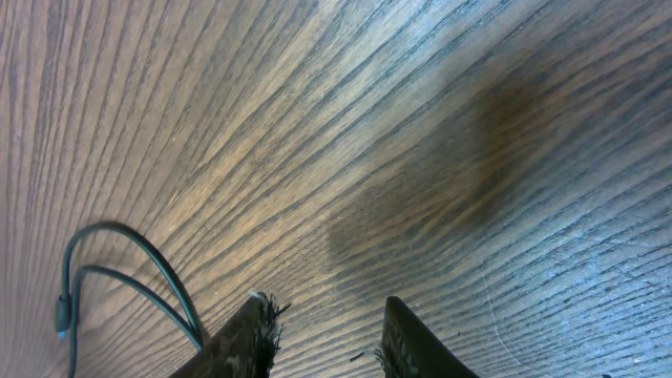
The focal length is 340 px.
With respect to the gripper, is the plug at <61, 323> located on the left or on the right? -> Easy: left.
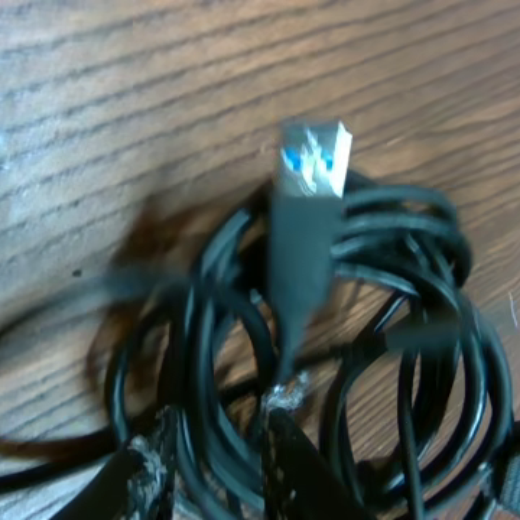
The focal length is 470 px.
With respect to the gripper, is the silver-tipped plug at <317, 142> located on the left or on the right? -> Easy: right.
